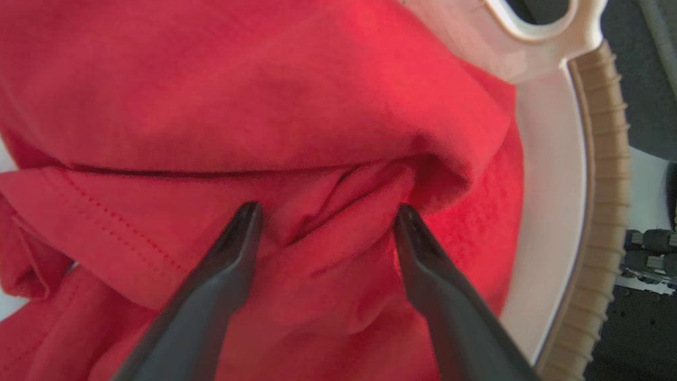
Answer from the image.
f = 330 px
From the camera's point of view, is the point at (x=674, y=324) or the point at (x=527, y=106) farther away? Return JSON. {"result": "point at (x=674, y=324)"}
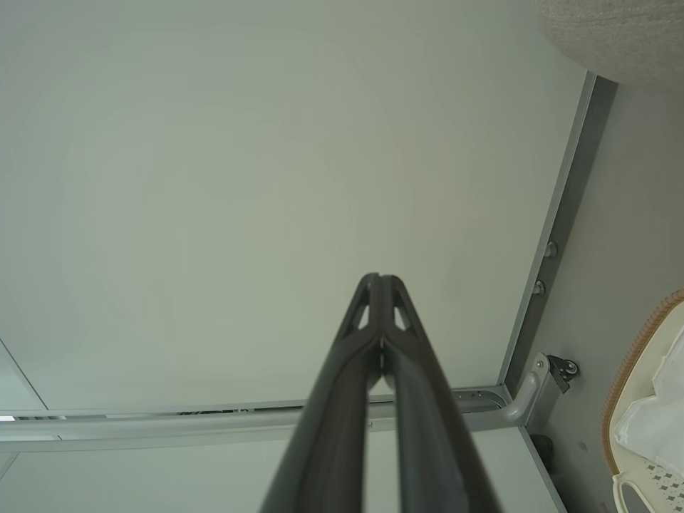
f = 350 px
From the camera's point of view, is the point at (x=10, y=404) or the point at (x=526, y=151) farther away? Return JSON. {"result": "point at (x=10, y=404)"}
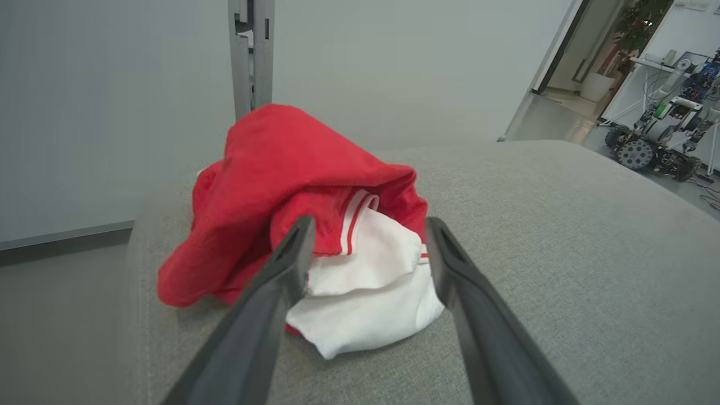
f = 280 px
From the camera's point of view, is the point at (x=498, y=29) or the point at (x=593, y=382) farther away? Return JSON. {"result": "point at (x=498, y=29)"}
